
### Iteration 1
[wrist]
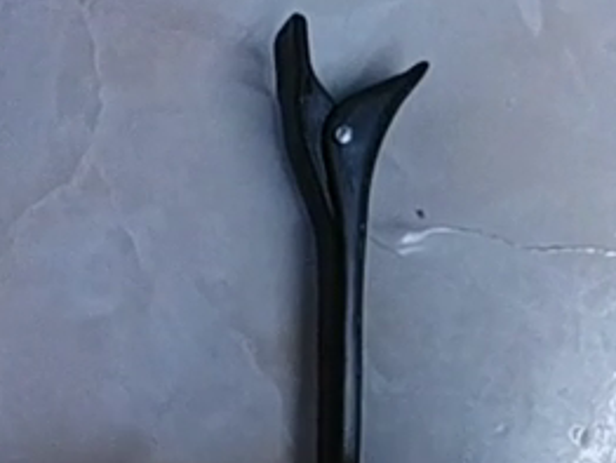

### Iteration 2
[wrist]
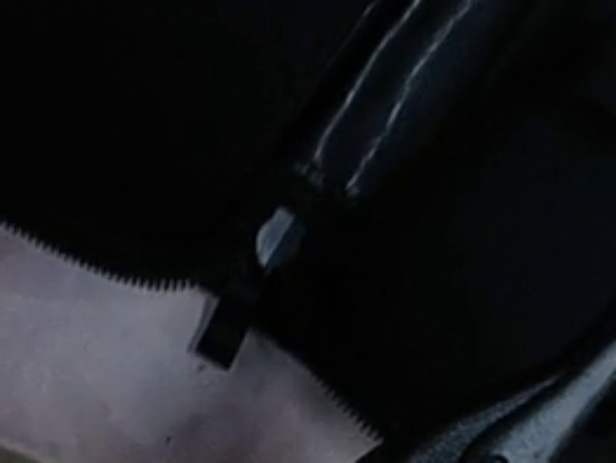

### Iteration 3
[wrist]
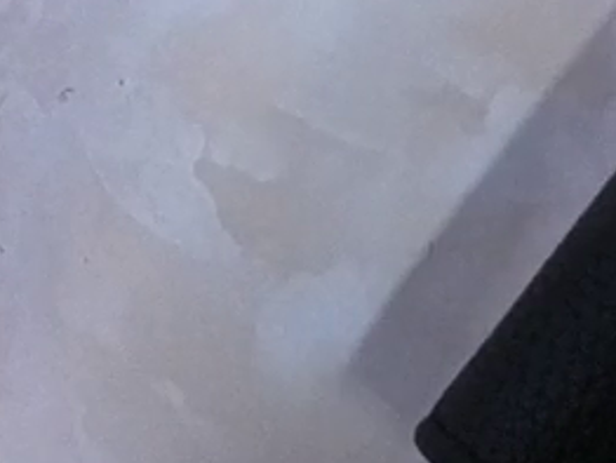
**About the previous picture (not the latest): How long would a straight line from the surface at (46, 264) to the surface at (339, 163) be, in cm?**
8.2

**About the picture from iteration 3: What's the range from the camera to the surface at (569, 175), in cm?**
10.5

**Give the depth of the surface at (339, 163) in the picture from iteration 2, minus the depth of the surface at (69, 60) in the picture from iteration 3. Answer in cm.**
5.1

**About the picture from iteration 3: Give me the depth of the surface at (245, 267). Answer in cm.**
11.1

